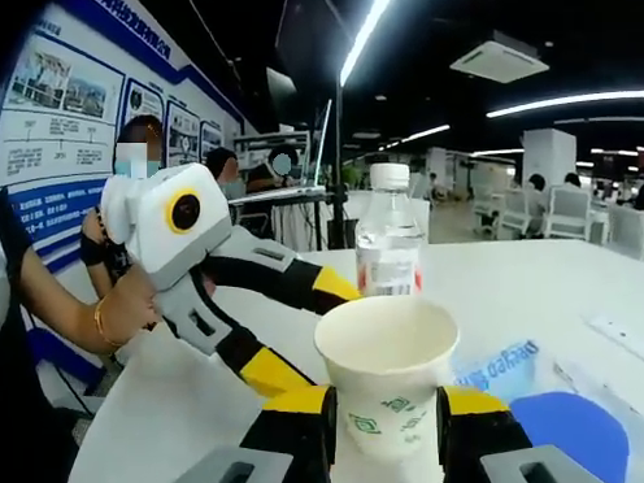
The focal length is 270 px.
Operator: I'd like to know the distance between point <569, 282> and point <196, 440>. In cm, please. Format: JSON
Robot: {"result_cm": 60.2}
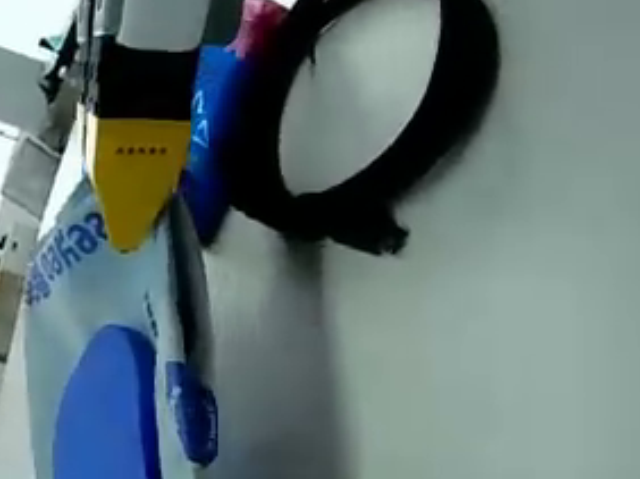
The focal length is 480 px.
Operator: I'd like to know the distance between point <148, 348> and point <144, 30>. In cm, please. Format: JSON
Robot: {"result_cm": 10.5}
